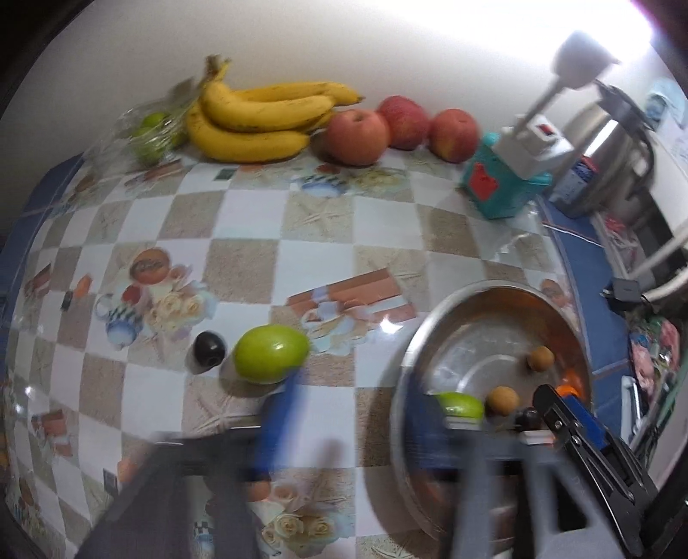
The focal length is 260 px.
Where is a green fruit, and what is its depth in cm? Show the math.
Position in the image: (266, 352)
Edges: (271, 324), (271, 383)
Size in pixels = 383 - 324 = 59 px
Actual size ≈ 3.8 cm
Depth = focal length * actual size / size in pixels = 260 * 3.8 / 59 = 16.7 cm
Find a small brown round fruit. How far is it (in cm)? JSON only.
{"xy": [502, 400], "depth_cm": 17.8}
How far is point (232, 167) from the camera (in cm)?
25.7
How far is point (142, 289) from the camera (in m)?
0.192
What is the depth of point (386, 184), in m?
0.272
